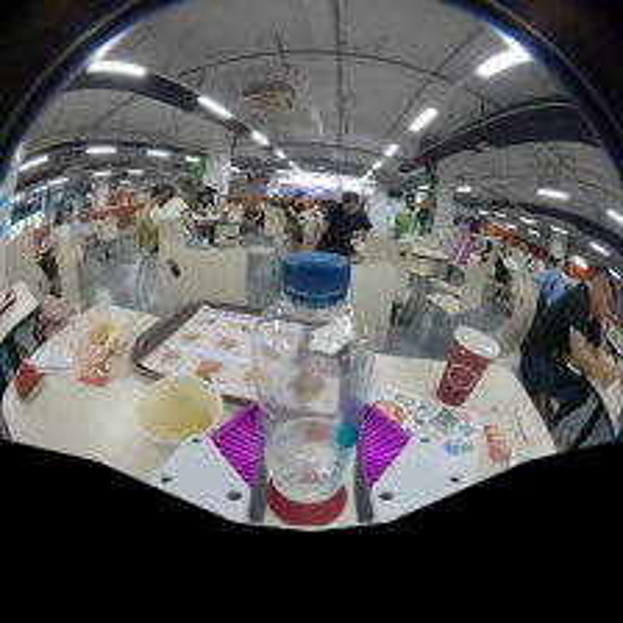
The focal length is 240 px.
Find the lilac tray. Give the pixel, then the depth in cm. Not in this picture
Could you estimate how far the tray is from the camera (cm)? About 44.5 cm
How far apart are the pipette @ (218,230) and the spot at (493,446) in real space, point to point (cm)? Not visible
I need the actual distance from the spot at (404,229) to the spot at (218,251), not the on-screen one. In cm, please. About 202.0 cm
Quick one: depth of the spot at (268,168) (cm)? About 693.4 cm
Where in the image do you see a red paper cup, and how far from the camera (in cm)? (465,365), 32.3 cm
